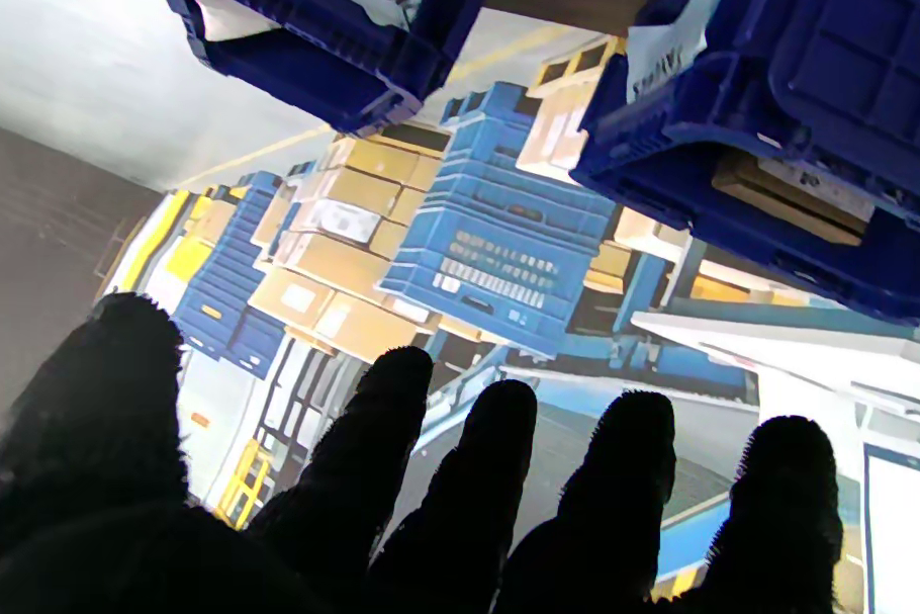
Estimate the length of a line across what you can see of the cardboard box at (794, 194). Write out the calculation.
Actual span: about 10.6 cm
Opposite edges: (721, 162), (864, 225)
Span in the image = sqrt((864 - 721)^2 + (225 - 162)^2) = 156 px
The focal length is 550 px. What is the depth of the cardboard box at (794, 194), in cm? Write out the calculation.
Depth = focal length * actual span / span in the image = 550 * 10.6 / 156 = 37.4 cm
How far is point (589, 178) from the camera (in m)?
0.408
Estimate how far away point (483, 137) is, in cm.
58.9
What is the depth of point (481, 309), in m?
0.524
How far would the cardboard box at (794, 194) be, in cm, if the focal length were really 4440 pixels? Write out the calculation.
Depth = focal length * actual span / span in the image = 4440 * 10.6 / 156 = 301.7 cm
